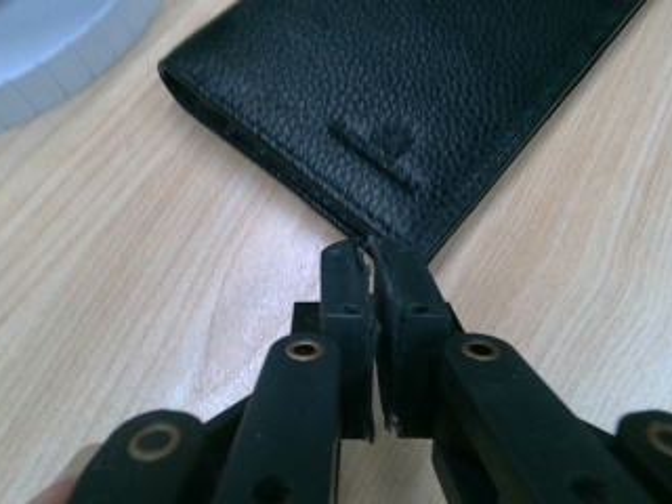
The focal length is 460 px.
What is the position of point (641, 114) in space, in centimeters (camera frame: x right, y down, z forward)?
(9.5, -4.3, 14.4)

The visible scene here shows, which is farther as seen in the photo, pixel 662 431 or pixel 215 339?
pixel 215 339

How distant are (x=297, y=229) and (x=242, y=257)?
0.055 ft

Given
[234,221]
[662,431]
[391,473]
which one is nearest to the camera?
[662,431]

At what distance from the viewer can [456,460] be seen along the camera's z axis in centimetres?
7.0

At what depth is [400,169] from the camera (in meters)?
0.119

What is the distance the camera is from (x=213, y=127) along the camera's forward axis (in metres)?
0.133

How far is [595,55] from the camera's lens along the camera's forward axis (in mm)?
143

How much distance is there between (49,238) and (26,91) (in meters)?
0.045

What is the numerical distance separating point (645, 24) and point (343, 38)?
0.106 m

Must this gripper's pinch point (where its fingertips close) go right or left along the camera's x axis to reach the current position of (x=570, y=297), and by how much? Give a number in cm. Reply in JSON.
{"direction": "right", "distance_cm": 5.6}

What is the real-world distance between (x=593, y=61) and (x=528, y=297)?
81 mm

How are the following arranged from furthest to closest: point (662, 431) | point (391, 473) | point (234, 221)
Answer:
point (234, 221) > point (391, 473) > point (662, 431)

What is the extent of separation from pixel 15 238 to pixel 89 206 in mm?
21

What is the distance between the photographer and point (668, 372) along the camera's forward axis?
0.382 feet

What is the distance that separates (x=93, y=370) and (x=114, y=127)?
0.073 metres

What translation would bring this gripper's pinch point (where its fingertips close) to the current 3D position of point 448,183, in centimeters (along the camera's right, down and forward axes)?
(2.4, -2.5, 0.5)

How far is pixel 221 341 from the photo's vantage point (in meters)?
0.115

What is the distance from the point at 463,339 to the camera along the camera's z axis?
0.074 m

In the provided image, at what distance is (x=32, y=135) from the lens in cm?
13.4

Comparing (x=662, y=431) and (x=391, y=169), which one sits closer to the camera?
(x=662, y=431)

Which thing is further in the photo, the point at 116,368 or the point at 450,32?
the point at 450,32

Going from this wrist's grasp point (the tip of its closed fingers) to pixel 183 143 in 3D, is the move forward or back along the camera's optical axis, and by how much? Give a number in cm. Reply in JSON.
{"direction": "forward", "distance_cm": 2.1}

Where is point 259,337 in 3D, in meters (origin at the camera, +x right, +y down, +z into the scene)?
(-0.020, 0.022, 0.116)

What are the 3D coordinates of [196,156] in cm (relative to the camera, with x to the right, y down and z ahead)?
(-4.1, -2.8, 13.3)

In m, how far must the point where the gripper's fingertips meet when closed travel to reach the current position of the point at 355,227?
0.015

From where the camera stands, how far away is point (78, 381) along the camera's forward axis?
0.110 meters
